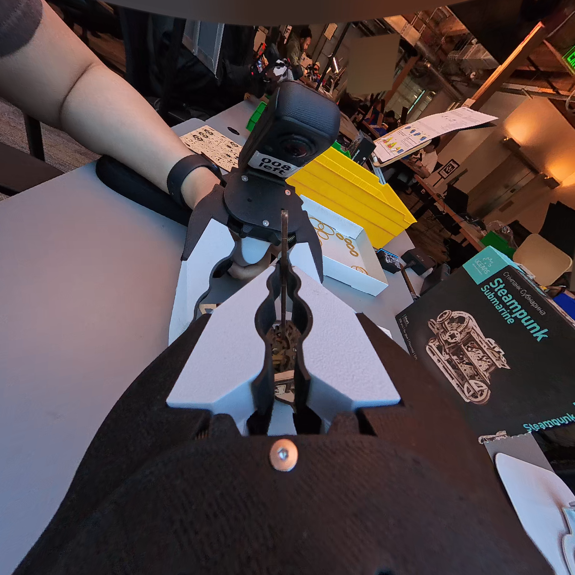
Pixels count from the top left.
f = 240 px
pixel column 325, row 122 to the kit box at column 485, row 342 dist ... 304mm
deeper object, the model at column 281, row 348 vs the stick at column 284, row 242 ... The model
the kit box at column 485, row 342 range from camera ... 286mm
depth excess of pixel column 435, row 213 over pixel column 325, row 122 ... 2278mm
